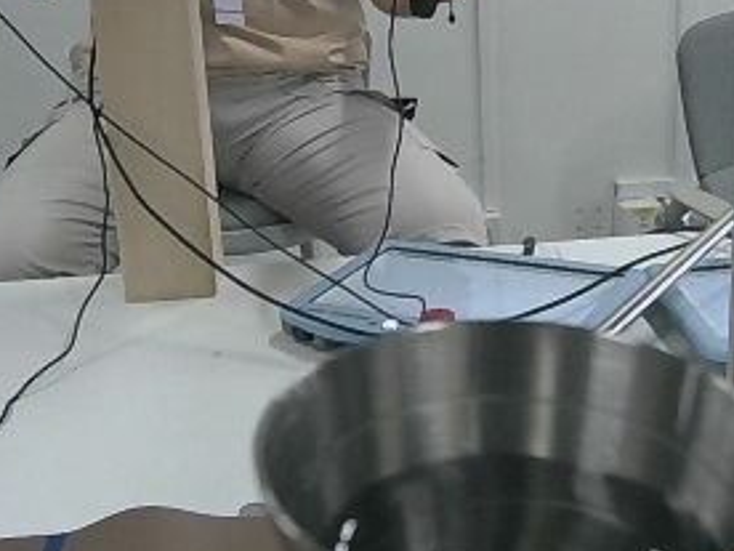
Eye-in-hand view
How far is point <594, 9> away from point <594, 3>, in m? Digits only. 0.01
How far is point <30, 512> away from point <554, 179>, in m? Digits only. 1.94
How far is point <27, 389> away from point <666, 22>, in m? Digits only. 1.87
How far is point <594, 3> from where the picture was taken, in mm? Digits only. 2570
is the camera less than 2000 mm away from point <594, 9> nope
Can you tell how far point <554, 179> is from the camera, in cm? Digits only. 270
